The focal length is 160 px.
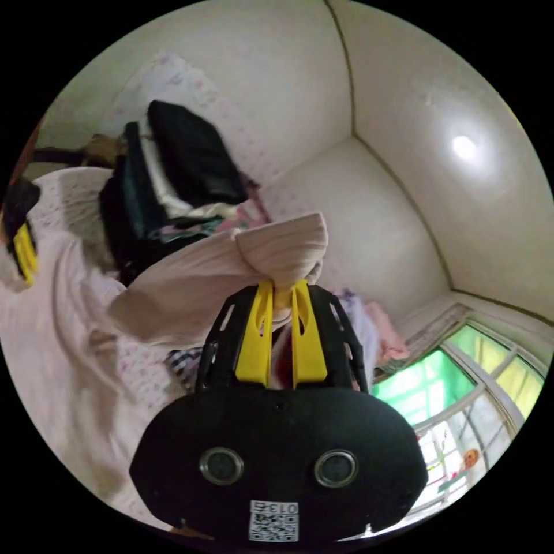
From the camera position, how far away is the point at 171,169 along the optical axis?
0.870 feet

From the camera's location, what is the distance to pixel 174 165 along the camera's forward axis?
0.265 meters
